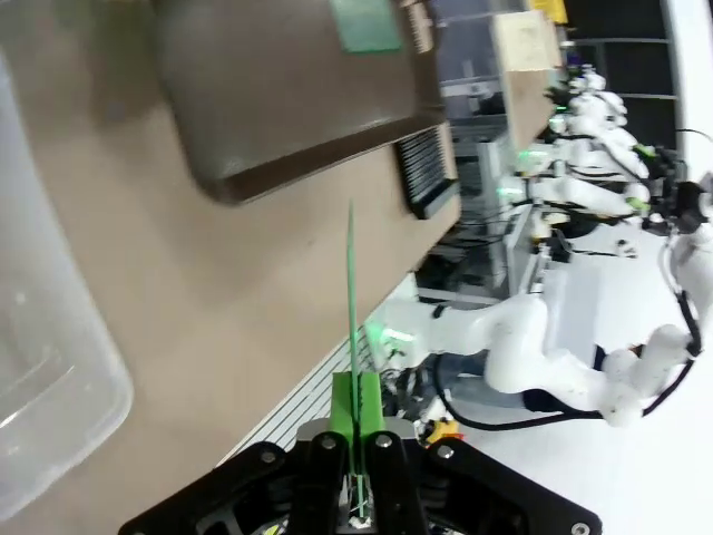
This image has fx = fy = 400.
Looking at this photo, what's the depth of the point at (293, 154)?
Roughly 33.7 cm from the viewpoint.

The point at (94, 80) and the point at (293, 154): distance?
Roughly 22.3 cm in a straight line.

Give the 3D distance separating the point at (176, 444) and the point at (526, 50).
It comes to 182.8 cm.

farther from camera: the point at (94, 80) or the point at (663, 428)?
The point at (663, 428) lies farther out.

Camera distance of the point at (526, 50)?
About 145.3 cm from the camera.

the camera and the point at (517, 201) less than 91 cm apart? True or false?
False

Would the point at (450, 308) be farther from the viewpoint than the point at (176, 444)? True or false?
True

